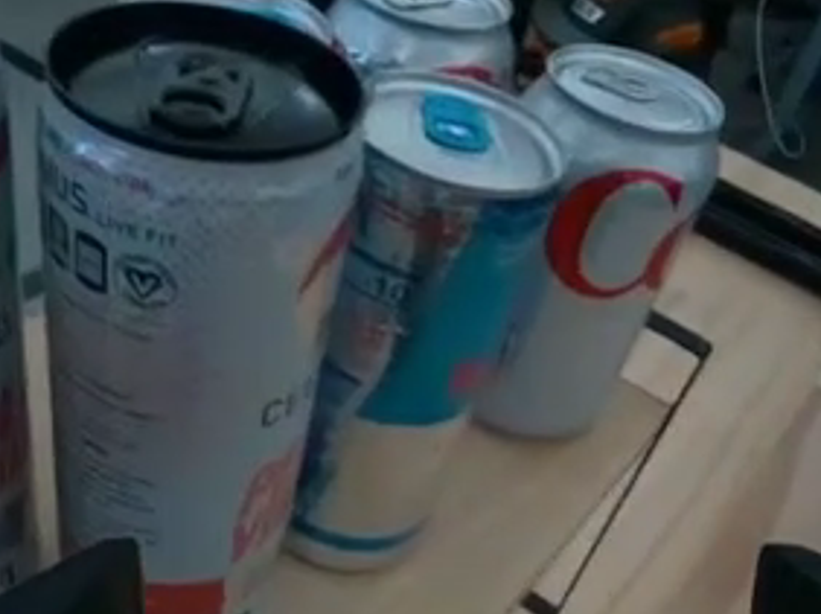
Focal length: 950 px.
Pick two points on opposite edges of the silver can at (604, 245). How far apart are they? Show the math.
Real size ≈ 12.6 cm
Opposite edges: (576, 431), (633, 54)
Apparent size = √((633 − 576)² + (431 − 54)²) = 381 px
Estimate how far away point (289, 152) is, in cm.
14.7
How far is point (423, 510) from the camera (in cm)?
27.7
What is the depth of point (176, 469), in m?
0.19
